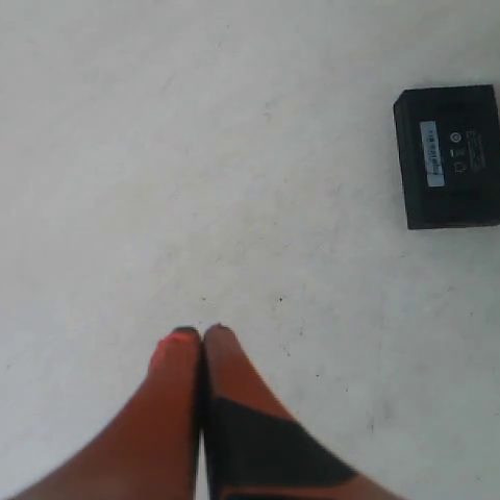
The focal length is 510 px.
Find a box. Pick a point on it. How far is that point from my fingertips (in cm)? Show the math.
Where the fingertips would meet: at (204, 363), depth ≈ 12.0 cm
Box: at (453, 156), depth ≈ 29.9 cm
Forward = object depth - fingertip depth = 29.9 - 12.0 = 17.9 cm
Right of the fingertips ≈ 14.6 cm
Down from the fingertips ≈ -7.2 cm
Total distance = √(forward² + right² + down²) = √(17.9² + 14.6² + (-7.2)²) = 24.2 cm
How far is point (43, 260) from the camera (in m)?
0.324
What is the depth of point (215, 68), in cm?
34.2
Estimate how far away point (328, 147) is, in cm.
32.8
